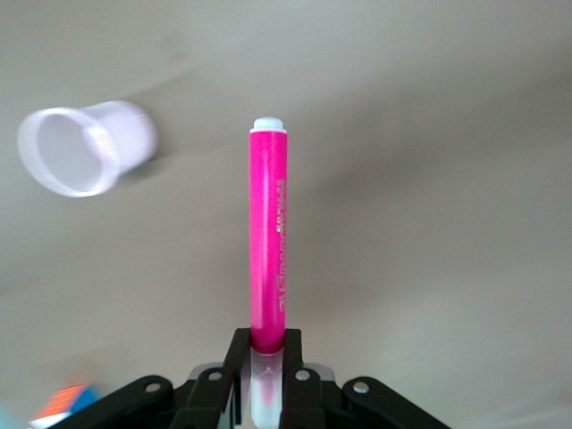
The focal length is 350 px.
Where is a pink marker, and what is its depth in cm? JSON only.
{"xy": [269, 138], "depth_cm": 13.5}
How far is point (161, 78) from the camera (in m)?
0.388
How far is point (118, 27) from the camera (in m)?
0.367
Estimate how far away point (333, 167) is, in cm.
41.8
